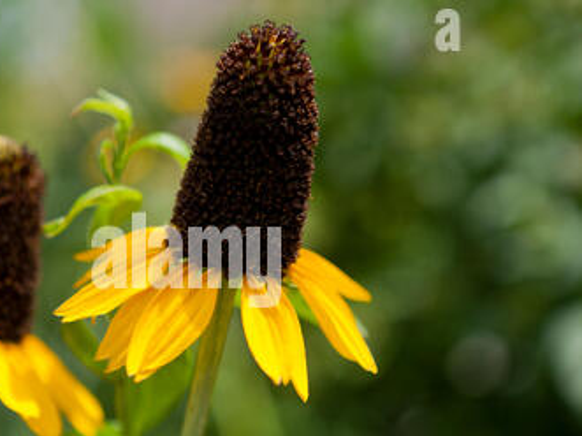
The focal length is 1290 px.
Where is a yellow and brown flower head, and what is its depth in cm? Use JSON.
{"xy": [241, 197], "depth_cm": 24.1}
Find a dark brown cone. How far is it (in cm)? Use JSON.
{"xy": [255, 141], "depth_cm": 23.9}
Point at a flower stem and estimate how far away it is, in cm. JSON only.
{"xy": [197, 408], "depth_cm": 24.2}
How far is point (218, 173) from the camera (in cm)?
24.0
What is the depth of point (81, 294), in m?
0.240
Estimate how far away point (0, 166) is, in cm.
29.0
